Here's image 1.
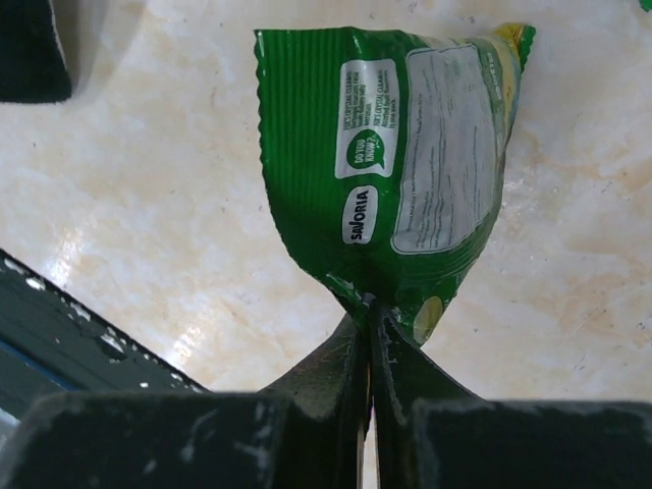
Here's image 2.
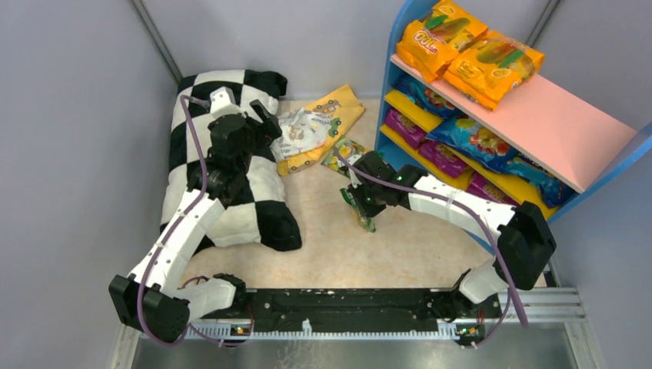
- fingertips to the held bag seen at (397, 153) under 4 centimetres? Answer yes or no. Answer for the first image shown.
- No
